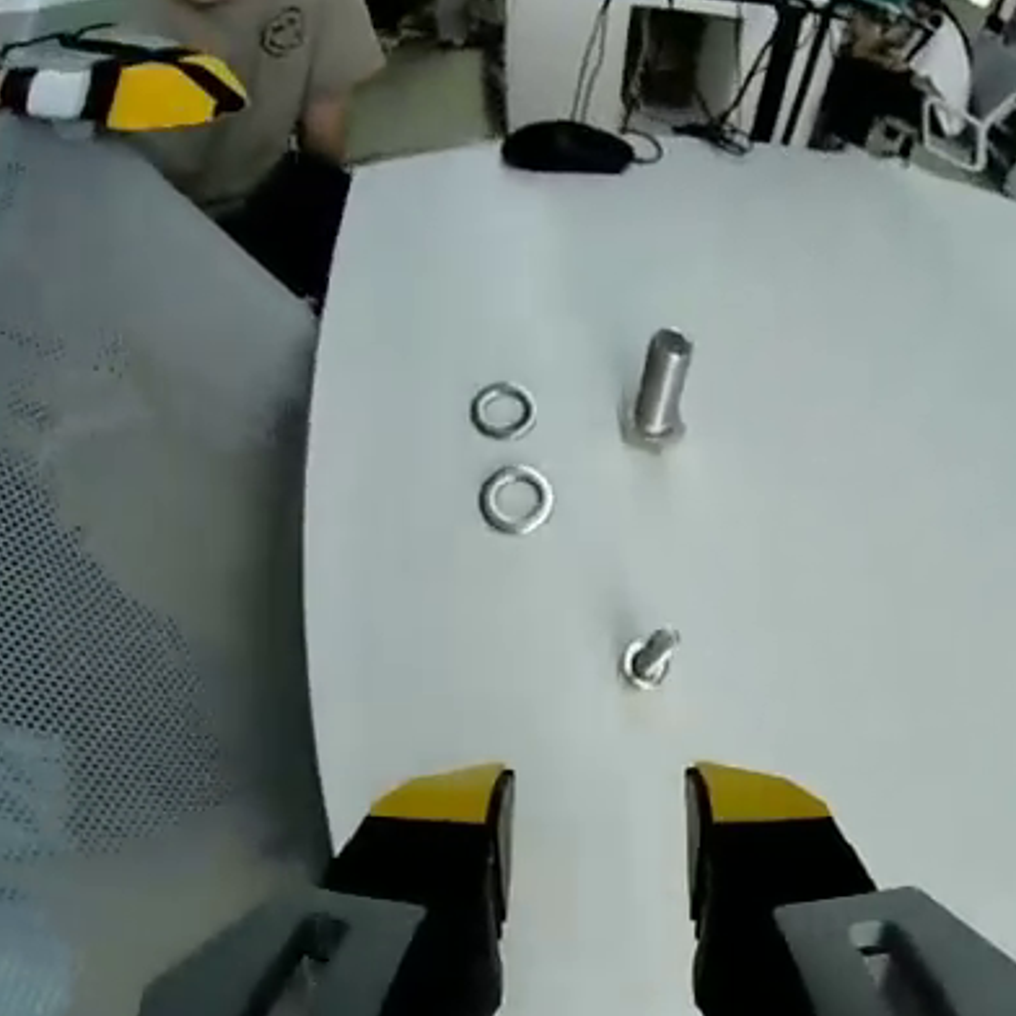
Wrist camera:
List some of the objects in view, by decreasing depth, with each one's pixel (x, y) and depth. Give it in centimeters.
- black computer mouse: [550, 146]; 37.7 cm
- large silver bolt: [654, 421]; 26.5 cm
- large silver bolt: [646, 662]; 21.7 cm

